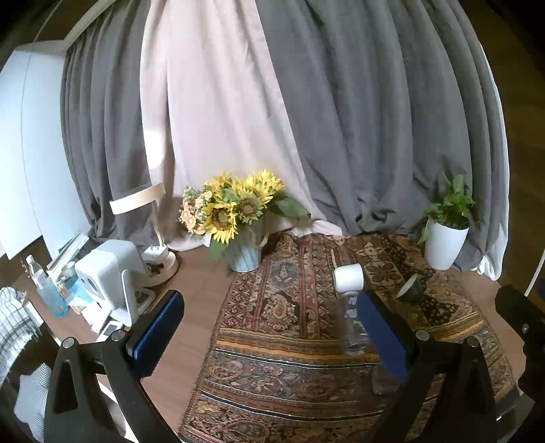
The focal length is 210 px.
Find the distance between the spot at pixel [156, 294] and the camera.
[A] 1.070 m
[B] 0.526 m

B

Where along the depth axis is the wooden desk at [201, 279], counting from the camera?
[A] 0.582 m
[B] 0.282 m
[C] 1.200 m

A

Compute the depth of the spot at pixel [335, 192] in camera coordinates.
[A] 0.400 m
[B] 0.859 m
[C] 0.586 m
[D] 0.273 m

C

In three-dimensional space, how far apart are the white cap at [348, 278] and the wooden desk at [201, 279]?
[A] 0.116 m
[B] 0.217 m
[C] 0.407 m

C

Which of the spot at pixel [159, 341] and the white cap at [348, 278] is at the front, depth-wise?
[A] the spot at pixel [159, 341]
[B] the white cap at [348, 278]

A

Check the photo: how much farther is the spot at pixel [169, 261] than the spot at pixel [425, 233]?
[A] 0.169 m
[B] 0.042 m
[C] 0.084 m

A

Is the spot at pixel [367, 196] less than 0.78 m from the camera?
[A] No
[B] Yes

B

